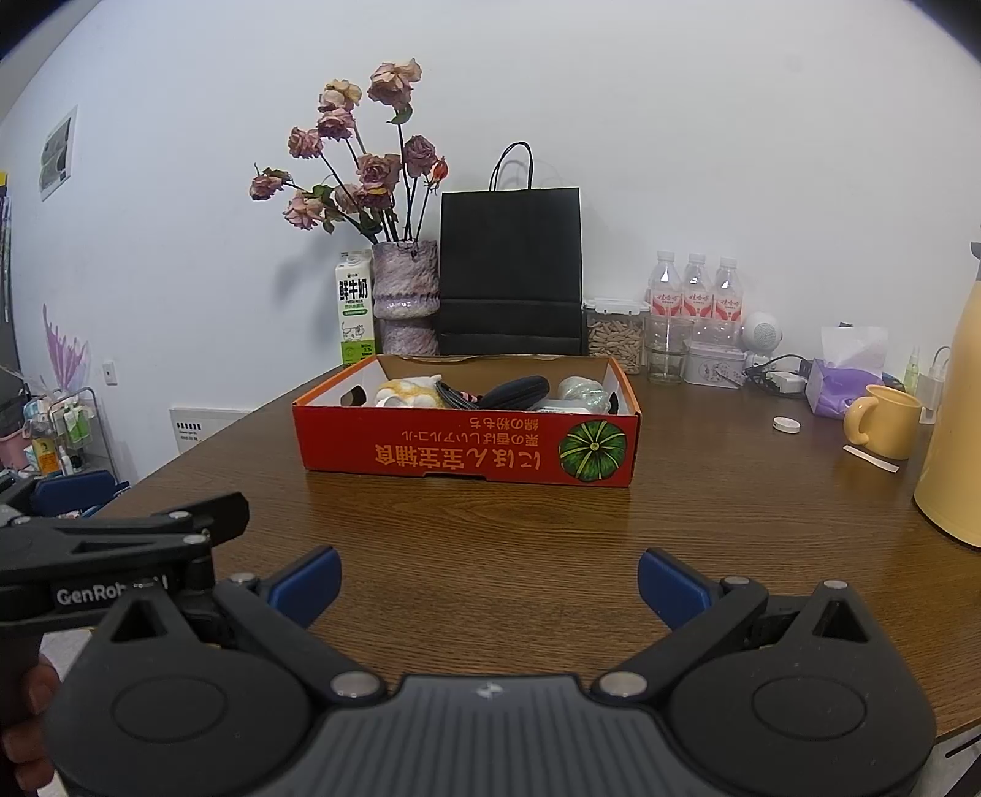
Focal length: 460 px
Question: Is the width of the dark green pumpkin smaller than 5 inches?
A. Yes
B. No
Answer: A.

Question: Which horizontal direction does the box at column 349, row 435 take toward the dark green pumpkin in this image, right or left?
A. right
B. left
Answer: A.

Question: If the robot picked up the plush toy, which horizontal direction would it need to carry it to reach the dark green pumpkin?
A. right
B. left
Answer: A.

